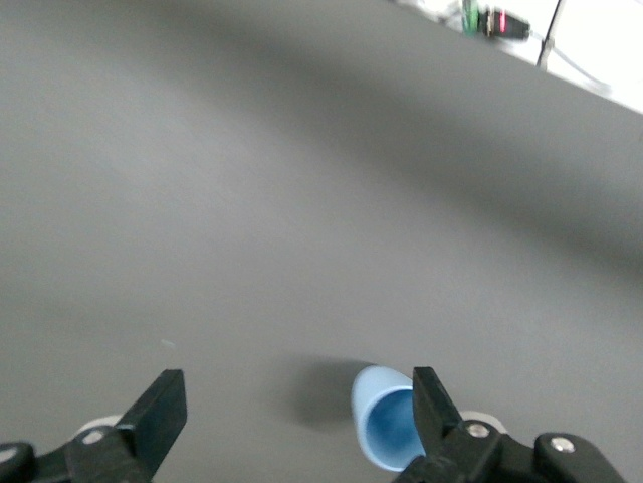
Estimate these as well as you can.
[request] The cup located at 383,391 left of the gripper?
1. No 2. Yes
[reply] 1.
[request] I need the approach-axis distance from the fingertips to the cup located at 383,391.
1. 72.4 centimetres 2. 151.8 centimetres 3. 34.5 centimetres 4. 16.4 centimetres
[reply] 4.
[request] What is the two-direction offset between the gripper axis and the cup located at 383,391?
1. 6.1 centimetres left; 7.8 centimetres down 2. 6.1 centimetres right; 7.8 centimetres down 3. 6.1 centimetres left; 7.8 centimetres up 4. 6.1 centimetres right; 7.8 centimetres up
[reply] 2.
